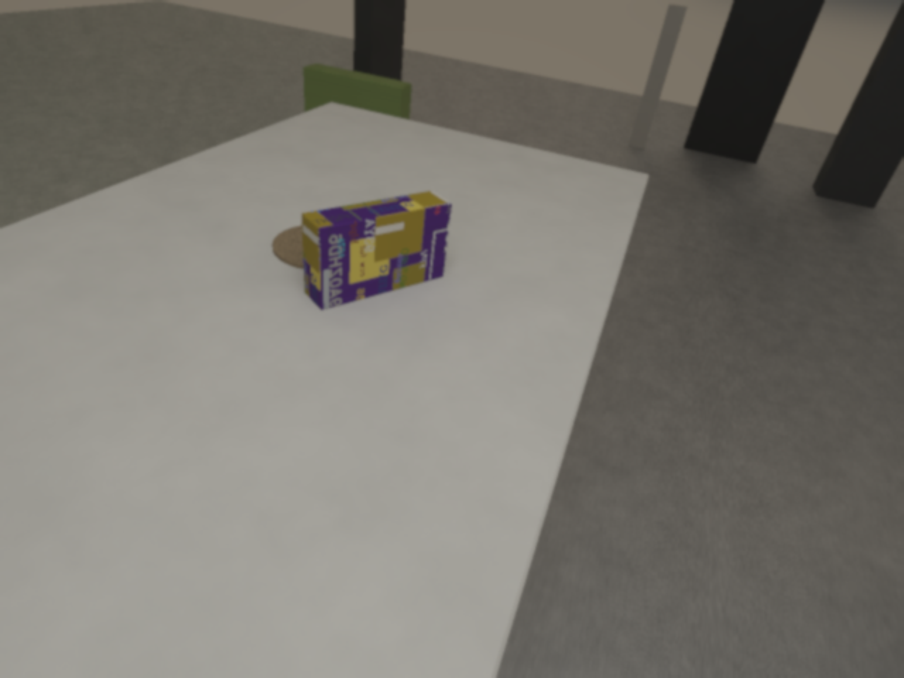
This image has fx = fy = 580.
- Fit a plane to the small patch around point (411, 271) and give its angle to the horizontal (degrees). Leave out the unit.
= 90
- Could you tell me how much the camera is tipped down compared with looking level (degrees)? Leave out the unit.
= 35
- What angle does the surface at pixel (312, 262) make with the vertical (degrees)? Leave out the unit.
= 0
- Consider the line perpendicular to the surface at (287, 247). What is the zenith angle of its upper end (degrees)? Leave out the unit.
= 0
